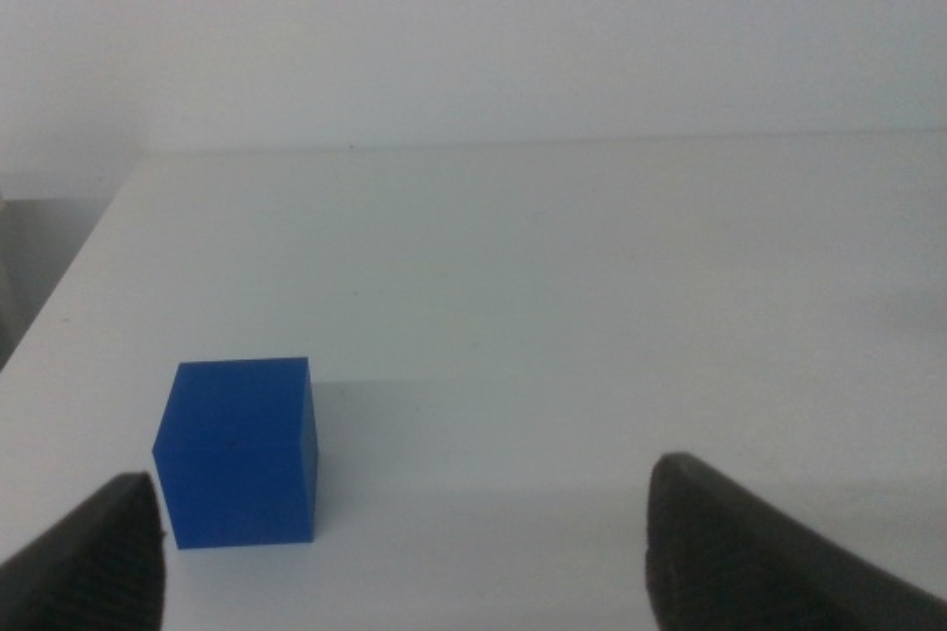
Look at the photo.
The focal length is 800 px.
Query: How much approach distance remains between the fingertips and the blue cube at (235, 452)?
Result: The blue cube at (235, 452) is 0.134 m ahead.
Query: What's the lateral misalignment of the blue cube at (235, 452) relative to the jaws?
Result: Maybe 0.054 m left.
